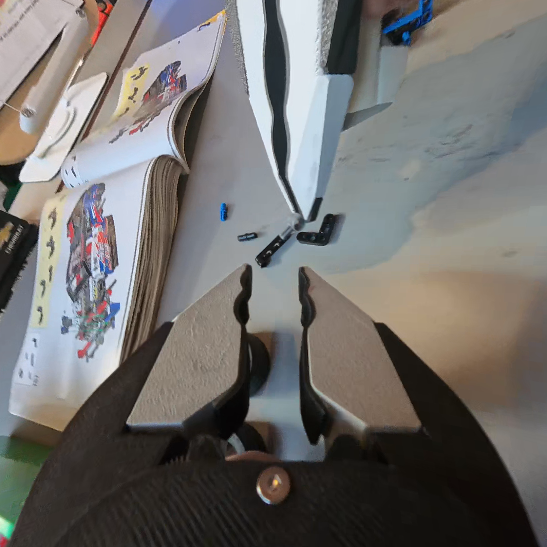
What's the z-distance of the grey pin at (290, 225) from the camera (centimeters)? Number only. 20.8
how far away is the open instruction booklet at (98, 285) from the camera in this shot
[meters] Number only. 0.251
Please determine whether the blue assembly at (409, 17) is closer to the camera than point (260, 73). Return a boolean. False
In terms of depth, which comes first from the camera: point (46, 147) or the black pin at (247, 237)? black pin at (247, 237)
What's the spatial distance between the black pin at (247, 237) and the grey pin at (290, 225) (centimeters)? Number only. 3.7
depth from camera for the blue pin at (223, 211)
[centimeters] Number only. 24.5
